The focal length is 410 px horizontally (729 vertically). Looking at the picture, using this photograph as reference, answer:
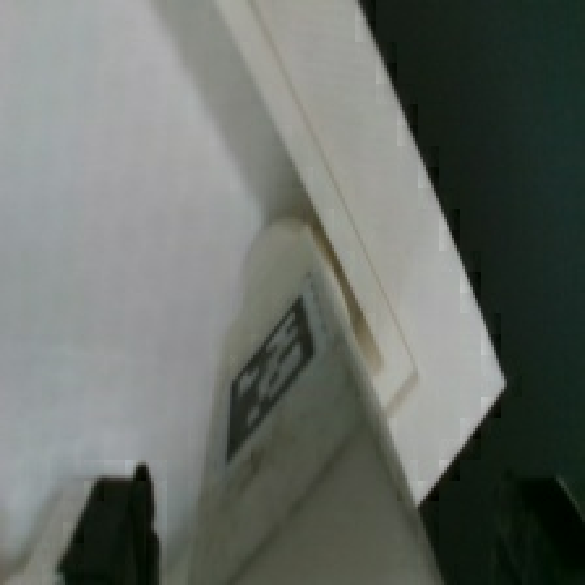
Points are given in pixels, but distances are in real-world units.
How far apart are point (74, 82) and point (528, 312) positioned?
162 millimetres

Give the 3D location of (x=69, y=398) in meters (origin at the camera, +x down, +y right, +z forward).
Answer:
(0.021, -0.078, 0.142)

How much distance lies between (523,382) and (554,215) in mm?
37

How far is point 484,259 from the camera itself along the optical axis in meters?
0.150

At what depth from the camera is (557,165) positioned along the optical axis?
14.8 cm

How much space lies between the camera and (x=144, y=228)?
0.440 ft

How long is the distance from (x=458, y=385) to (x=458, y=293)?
0.056 ft

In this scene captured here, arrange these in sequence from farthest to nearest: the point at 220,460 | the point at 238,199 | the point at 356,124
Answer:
1. the point at 238,199
2. the point at 356,124
3. the point at 220,460

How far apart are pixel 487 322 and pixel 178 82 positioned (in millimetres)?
119

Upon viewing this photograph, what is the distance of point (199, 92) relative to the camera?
129 mm

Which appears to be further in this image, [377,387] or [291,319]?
[377,387]

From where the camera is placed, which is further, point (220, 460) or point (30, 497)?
point (30, 497)

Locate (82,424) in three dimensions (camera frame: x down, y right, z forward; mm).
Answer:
(27, -74, 144)

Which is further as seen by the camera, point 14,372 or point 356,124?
point 14,372

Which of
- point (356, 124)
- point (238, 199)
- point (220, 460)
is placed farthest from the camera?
point (238, 199)

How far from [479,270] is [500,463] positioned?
0.158ft

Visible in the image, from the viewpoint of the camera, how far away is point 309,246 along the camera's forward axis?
0.353 ft

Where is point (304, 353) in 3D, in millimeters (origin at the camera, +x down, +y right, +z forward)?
(7, 1, 78)

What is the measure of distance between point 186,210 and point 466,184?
9.6cm

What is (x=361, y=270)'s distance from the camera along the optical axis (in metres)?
0.117

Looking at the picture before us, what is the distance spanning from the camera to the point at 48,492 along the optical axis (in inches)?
5.78

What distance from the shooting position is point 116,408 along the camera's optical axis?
5.66 inches

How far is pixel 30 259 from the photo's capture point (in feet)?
0.434
